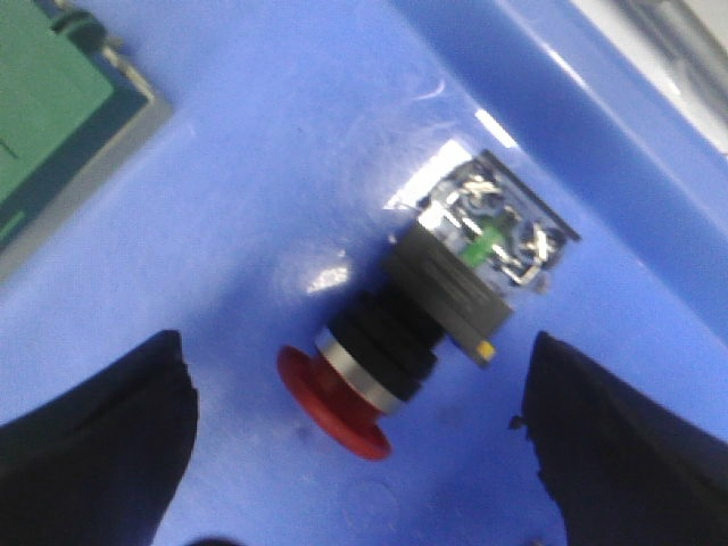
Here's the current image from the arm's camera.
**Question:** How far back from the lens is the point at (526, 529)?
**Answer:** ~165 mm

**Question:** Which would the camera see as farther away: the point at (407, 441) or the point at (610, 452)?
**Answer:** the point at (407, 441)

**Question:** Let me know the depth of the point at (104, 266).
**Answer:** ~175 mm

**Question:** What's the z-distance of the point at (65, 274) from the camera?
**Answer:** ~176 mm

**Question:** Find the depth of the point at (653, 108).
**Answer:** ~140 mm

